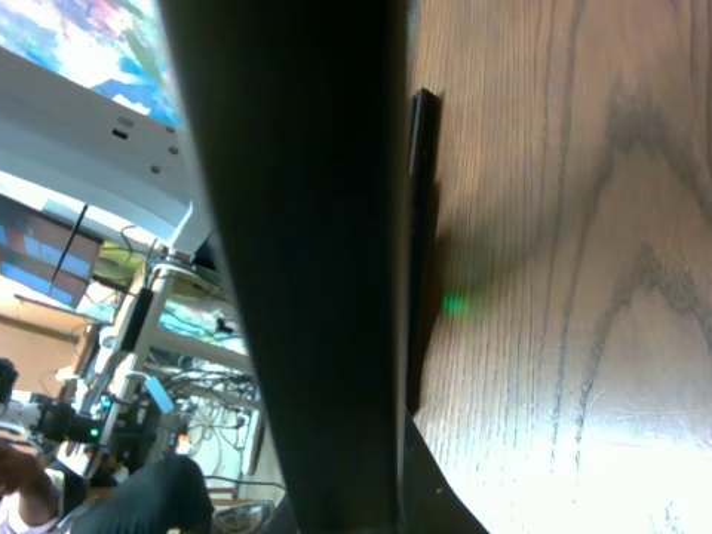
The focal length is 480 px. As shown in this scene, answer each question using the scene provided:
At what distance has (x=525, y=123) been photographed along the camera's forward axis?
34.8 centimetres

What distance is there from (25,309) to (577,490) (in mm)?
3991

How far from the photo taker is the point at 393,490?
6.0cm

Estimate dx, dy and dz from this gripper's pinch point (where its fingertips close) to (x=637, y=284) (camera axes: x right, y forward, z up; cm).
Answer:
(13.9, 14.1, 2.6)

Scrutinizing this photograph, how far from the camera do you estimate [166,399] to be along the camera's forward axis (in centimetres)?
135.4

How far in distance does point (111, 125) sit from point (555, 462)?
0.977 feet

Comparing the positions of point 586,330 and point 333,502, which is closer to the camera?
point 333,502

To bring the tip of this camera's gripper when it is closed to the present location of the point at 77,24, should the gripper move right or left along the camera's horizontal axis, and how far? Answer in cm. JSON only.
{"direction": "left", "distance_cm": 56.6}

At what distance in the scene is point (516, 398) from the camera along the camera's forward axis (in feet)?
0.892

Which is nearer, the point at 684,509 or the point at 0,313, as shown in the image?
the point at 684,509

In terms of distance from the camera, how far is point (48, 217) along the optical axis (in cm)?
140.9

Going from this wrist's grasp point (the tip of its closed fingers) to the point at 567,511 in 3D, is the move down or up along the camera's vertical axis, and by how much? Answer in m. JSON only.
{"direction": "down", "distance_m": 0.080}

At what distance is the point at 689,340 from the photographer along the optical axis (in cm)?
20.7

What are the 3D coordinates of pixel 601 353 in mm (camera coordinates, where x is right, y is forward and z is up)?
(122, 239, -43)

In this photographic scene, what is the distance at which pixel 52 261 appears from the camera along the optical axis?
173.8 cm

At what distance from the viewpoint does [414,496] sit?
6.1 centimetres

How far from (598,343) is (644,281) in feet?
0.123

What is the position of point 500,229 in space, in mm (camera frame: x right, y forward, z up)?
(99, 332, 26)

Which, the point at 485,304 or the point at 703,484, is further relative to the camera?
the point at 485,304

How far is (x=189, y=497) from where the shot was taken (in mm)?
1054

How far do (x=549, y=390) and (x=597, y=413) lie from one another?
2.9 cm

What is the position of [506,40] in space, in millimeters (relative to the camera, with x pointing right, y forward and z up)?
(128, 407, 193)

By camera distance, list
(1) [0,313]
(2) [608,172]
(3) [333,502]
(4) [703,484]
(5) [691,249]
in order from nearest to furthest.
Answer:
(3) [333,502]
(4) [703,484]
(5) [691,249]
(2) [608,172]
(1) [0,313]

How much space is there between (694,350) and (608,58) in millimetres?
196

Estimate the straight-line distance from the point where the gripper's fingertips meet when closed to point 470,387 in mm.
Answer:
225

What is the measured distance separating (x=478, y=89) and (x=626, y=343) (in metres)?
0.267

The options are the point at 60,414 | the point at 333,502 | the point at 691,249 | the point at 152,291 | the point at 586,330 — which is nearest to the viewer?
the point at 333,502
